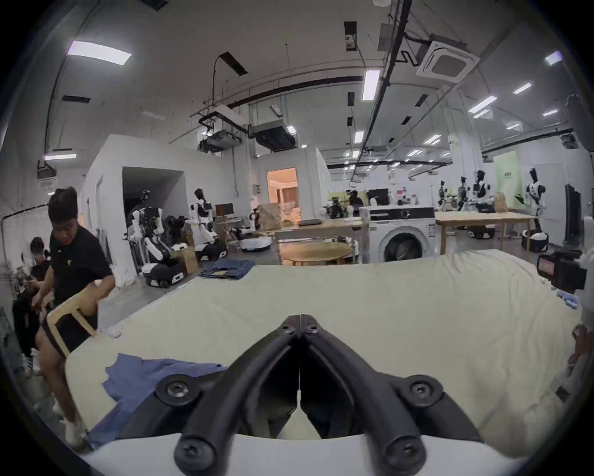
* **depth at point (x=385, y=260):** 1.30 m
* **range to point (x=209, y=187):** 4.97 m
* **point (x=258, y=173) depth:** 6.29 m
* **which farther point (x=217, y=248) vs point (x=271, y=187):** point (x=271, y=187)
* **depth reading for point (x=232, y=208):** 5.58 m
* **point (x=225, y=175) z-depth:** 5.68 m
